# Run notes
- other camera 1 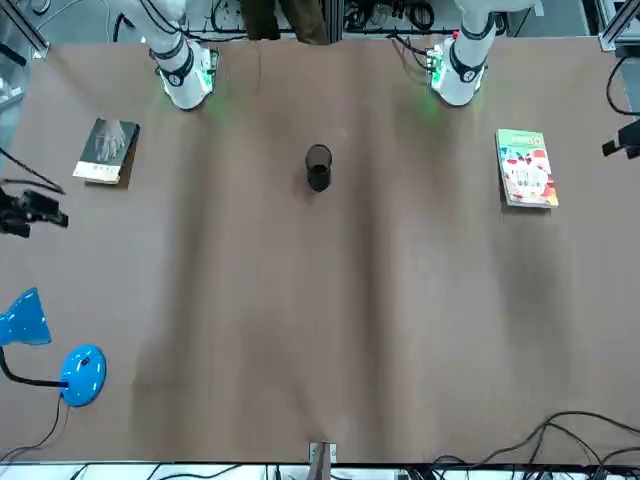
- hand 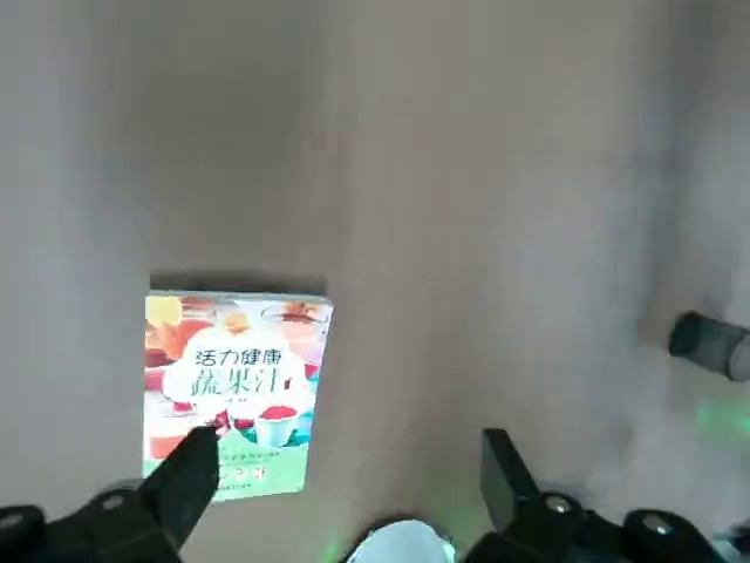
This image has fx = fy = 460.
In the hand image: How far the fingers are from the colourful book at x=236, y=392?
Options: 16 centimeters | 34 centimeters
34 centimeters
